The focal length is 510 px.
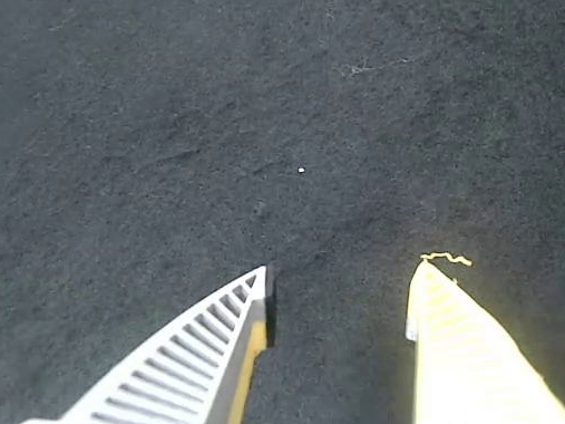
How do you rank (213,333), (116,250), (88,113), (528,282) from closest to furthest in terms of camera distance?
(213,333)
(528,282)
(116,250)
(88,113)

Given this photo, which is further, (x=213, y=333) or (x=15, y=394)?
(x=15, y=394)

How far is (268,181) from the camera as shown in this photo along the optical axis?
0.196 m

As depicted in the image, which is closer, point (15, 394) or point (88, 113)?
point (15, 394)

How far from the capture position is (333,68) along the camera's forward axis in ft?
0.682

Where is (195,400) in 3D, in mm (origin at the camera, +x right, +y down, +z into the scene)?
(-14, 31, 86)

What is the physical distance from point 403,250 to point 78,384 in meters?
0.123

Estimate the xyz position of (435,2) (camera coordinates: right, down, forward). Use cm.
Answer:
(6.5, -8.9, 21.2)

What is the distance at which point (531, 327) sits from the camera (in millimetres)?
168

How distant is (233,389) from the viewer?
9.8 centimetres

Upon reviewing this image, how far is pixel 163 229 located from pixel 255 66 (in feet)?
0.257

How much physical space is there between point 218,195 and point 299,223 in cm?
3.3

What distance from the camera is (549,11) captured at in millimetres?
204

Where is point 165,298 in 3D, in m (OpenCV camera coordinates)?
(-0.042, 0.031, 0.187)

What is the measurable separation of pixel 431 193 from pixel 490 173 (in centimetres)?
2.3

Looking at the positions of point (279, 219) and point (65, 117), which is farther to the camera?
point (65, 117)

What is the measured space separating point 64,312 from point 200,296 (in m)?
0.051

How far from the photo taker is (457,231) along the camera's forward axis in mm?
180

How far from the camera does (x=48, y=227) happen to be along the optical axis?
0.202 m

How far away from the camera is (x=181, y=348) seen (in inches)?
3.91

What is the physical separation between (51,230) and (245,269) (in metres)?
0.079

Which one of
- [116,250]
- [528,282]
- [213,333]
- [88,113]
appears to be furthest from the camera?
[88,113]

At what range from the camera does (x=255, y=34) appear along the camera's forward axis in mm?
218
